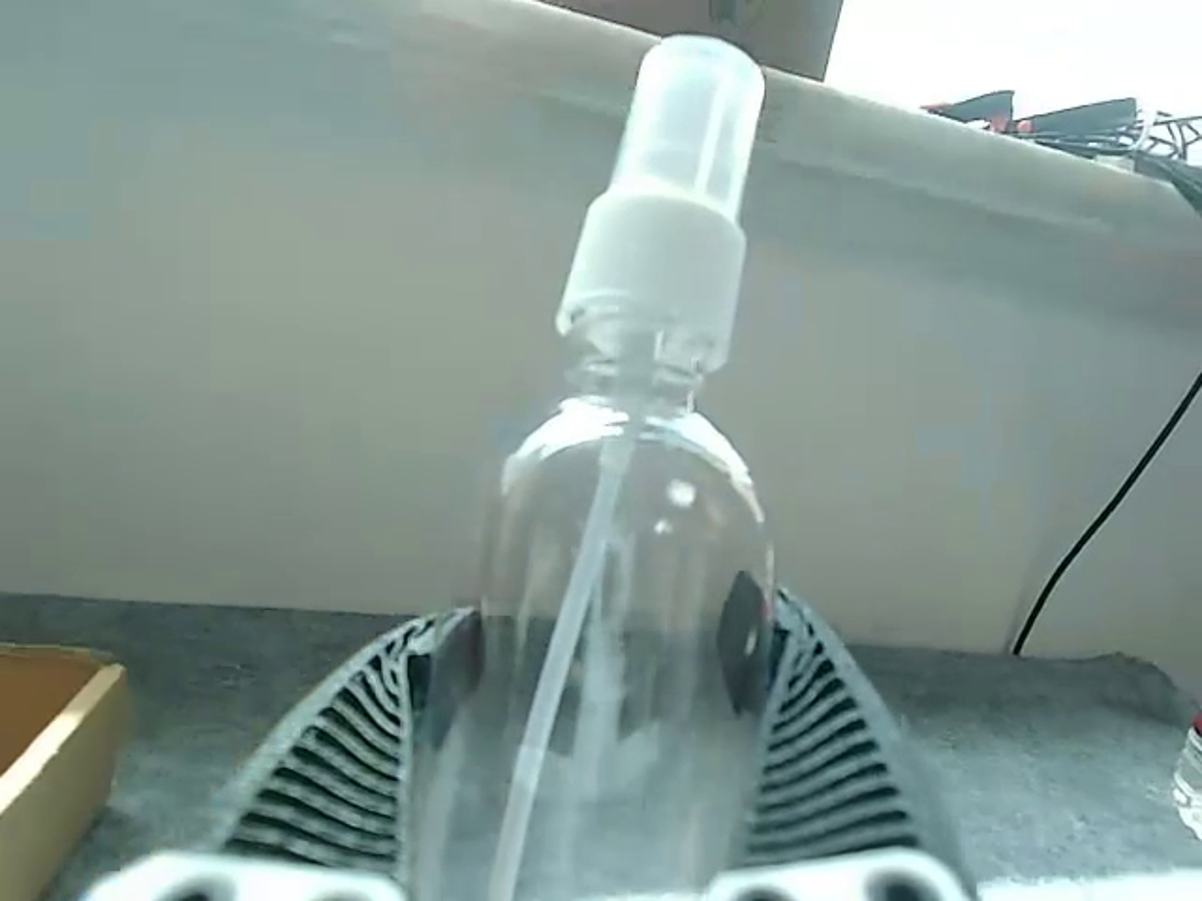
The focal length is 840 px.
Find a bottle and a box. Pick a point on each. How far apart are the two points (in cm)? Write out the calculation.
Bottle: at (594, 704), depth ≈ 12.0 cm
Box: at (40, 774), depth ≈ 18.1 cm
Difference across the image ≈ 12.6 cm
Depth difference = 18.1 − 12.0 = 6.1 cm
Distance = √(difference across the image² + depth difference²) = √(12.6² + 6.1²) = 14.0 cm
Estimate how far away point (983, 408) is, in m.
0.451
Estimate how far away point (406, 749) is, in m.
0.116
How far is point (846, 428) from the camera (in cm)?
43.2
